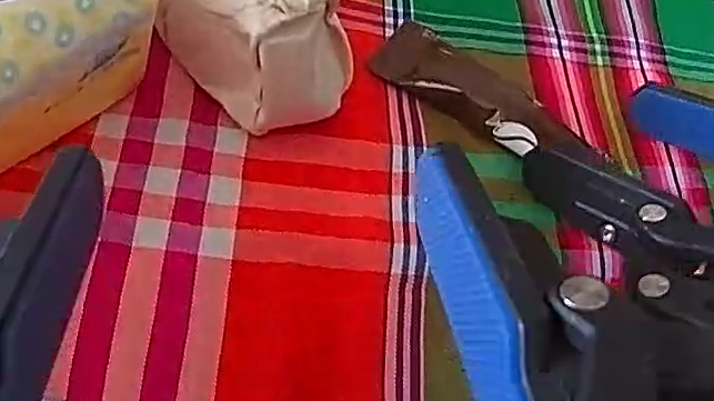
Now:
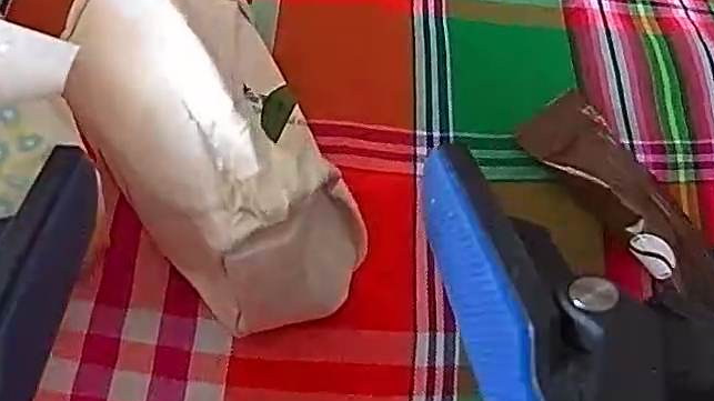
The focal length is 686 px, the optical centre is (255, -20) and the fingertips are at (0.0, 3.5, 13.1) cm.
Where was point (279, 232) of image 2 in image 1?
[299, 28]
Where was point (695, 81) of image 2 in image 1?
out of view
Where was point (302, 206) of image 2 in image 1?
[316, 10]
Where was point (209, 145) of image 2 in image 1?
out of view
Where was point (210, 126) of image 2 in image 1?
out of view
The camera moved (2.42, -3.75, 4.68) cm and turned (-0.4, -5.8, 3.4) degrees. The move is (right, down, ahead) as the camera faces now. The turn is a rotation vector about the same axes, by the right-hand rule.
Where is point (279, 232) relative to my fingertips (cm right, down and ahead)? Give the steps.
Same point in image 1: (299, 28)
Lens distortion: small
Corrected for the turn = (299, 28) rotated by (0.4, 5.8, -3.4) degrees = (372, 19)
Shift in y = 19 − 232 = -213 px
Pixels from centre = 19 − (-20) = 39 px
Depth = (focal length × move down − pixels from centre × move ahead) ÷ shift = (686 × (-3.75) − 39 × 4.68) ÷ (-213) = (-2572.5 − 182.52) ÷ (-213) = -2755.02 ÷ (-213) = 12.9 cm
Right of the camera ≈ 0.5 cm
Down from the camera ≈ 5.0 cm
From the fingertips = (right, down, depth) − fingertips = (0.5, 5.0, 12.9) − (0.0, 3.5, 13.1) = (0.5, 1.5, -0.2) cm
Between the fingers? maybe
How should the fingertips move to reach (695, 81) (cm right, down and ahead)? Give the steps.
Same point in image 1: out of view, so can't triangulate
Depth by eye ≈ 18.8 cm
Right of the camera ≈ 14.3 cm
Down from the camera ≈ 3.3 cm
From the fingertips = (right, down, depth) − fingertips = (14.3, 3.3, 18.8) − (0.0, 3.5, 13.1) = (14.3, -0.2, 5.7) cm
Between the fingers? no
